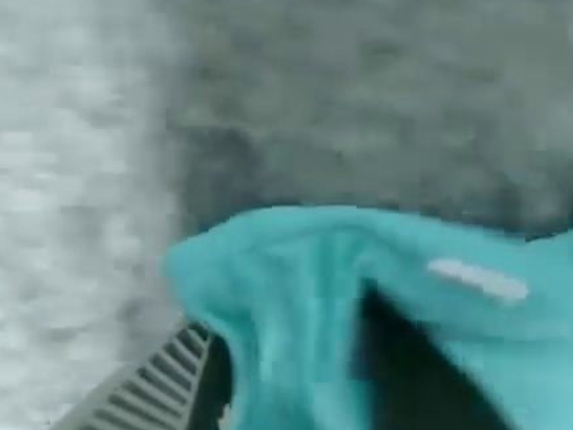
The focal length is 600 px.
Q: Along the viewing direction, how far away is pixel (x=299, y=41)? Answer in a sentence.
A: From the look of it, pixel (x=299, y=41) is 11.7 cm from the camera.
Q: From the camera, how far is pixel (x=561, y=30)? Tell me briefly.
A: The camera's distance to pixel (x=561, y=30) comes out to 11.3 cm.
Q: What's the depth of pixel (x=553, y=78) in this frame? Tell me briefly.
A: Pixel (x=553, y=78) is at a depth of 11.9 cm.
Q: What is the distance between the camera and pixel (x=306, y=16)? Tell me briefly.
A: The camera sees pixel (x=306, y=16) at a depth of 11.5 cm.
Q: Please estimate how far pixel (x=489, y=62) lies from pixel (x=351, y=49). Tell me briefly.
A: Between pixel (x=489, y=62) and pixel (x=351, y=49), the distance is 2.7 cm.
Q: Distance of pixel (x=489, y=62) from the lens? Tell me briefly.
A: The depth of pixel (x=489, y=62) is 11.8 cm.
